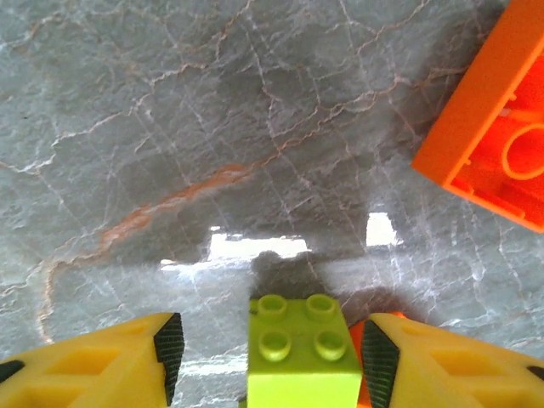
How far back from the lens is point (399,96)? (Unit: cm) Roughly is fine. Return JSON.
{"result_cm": 9}
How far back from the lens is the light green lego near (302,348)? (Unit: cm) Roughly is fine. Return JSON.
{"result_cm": 10}
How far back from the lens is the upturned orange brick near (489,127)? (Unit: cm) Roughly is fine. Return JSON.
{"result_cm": 8}
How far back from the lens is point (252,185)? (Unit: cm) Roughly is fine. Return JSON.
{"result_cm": 10}
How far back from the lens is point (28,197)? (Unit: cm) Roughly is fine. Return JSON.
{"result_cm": 10}
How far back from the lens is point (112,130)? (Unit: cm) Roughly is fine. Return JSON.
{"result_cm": 9}
